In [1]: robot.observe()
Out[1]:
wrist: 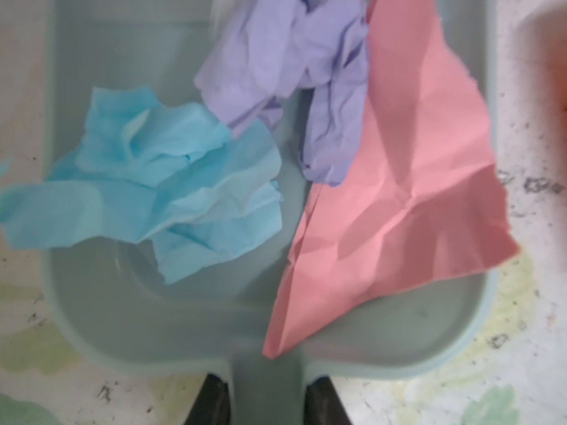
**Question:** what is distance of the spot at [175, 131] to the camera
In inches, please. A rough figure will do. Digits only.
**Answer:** 3

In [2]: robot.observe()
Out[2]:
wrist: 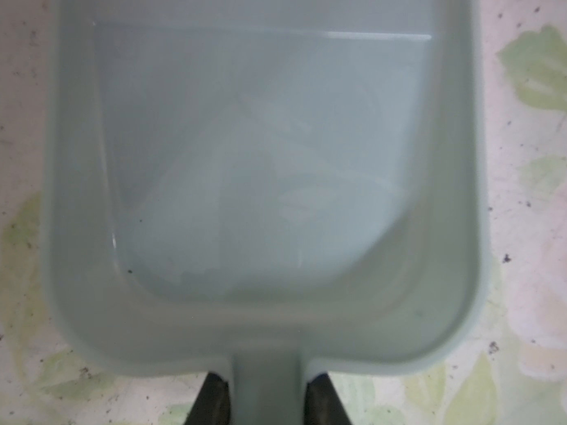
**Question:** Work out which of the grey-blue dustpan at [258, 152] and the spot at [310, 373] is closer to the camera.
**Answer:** spot at [310, 373]

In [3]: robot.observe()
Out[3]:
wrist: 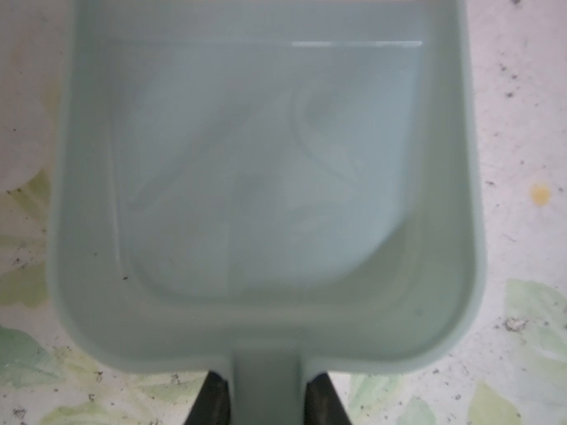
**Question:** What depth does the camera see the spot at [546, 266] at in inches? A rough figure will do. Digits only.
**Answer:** 5

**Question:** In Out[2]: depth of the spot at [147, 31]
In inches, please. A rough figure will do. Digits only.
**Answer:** 4

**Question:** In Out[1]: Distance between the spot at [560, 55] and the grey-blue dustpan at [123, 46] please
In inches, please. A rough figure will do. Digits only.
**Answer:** 6

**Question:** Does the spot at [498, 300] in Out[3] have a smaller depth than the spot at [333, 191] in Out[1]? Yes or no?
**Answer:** no

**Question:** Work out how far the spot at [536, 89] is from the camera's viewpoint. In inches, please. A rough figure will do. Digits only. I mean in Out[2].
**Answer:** 4

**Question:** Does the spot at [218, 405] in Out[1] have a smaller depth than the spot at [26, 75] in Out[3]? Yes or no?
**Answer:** yes

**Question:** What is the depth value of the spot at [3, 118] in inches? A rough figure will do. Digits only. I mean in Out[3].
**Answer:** 4

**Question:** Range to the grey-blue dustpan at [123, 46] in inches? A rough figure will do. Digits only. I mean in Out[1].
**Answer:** 3

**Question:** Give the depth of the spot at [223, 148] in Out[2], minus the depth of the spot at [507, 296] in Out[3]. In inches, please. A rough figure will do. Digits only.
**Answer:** -1

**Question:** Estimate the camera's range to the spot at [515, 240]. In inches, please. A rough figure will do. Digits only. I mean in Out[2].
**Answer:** 5

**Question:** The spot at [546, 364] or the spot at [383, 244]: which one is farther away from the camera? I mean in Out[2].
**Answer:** spot at [546, 364]

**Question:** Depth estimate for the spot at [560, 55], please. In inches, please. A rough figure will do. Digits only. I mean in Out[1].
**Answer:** 4

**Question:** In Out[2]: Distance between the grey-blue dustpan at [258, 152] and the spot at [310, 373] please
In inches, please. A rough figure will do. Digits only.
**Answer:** 3

